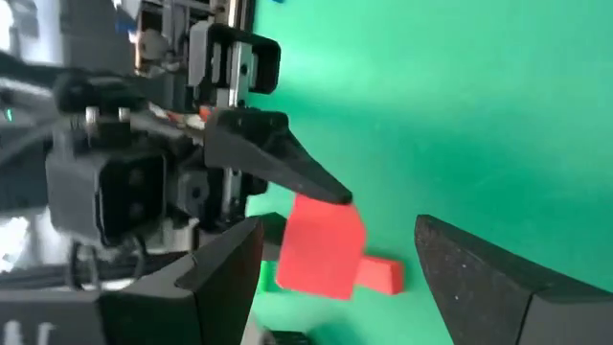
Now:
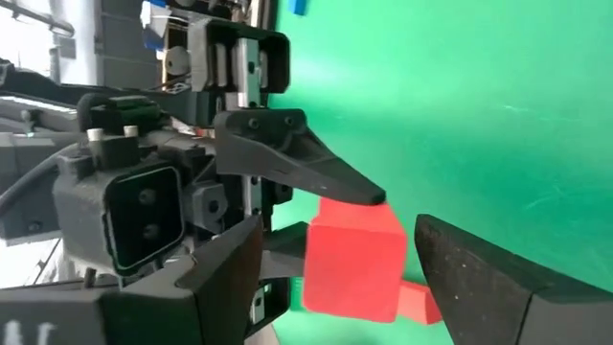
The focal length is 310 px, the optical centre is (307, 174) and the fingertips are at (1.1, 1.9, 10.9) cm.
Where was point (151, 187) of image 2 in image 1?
[141, 170]
